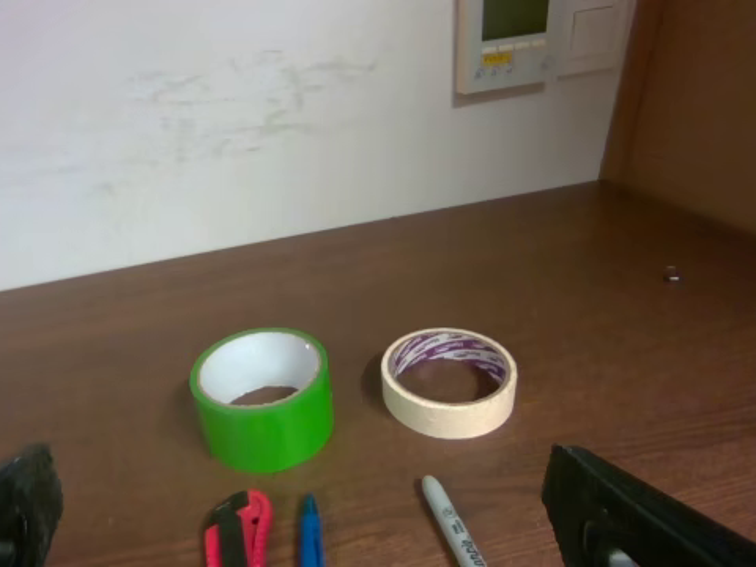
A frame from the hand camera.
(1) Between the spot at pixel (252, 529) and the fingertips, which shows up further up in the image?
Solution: In the image, the fingertips appear further up.
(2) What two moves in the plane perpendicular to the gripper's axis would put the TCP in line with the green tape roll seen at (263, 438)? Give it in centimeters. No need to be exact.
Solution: The in-plane displacement from the gripper axis to the green tape roll seen at (263, 438) amounts to 3 cm left and 14 cm down.
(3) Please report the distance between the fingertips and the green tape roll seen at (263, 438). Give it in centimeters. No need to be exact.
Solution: The fingertips are 22 cm from the green tape roll seen at (263, 438).
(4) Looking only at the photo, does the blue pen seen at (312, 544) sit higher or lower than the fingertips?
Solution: The blue pen seen at (312, 544) is lower in the photo.
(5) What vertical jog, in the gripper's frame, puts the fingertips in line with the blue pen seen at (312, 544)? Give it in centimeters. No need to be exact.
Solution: The up/down move of the end effector in its own frame that lines it up with the blue pen seen at (312, 544) is 16 cm down.
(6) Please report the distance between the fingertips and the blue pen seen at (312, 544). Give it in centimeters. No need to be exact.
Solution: The fingertips are 20 cm from the blue pen seen at (312, 544).
